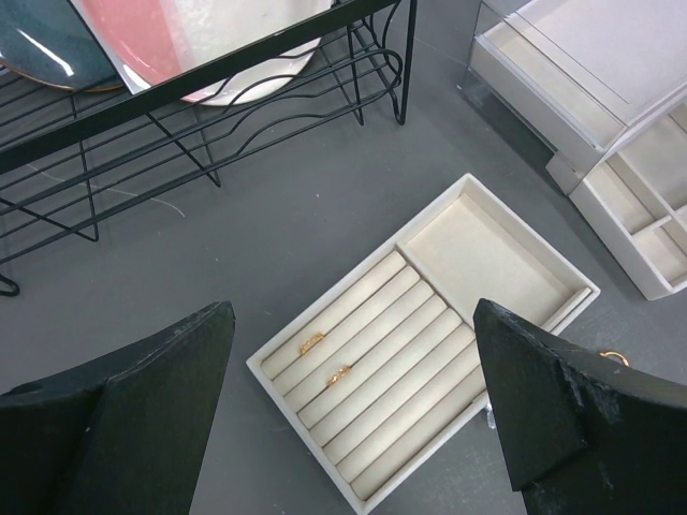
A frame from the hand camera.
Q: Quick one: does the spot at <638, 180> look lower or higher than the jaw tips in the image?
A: higher
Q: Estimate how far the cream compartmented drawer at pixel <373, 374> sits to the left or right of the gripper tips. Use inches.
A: right 0.6
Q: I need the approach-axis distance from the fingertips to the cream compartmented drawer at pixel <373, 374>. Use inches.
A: 2.1
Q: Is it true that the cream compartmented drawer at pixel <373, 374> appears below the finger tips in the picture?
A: yes
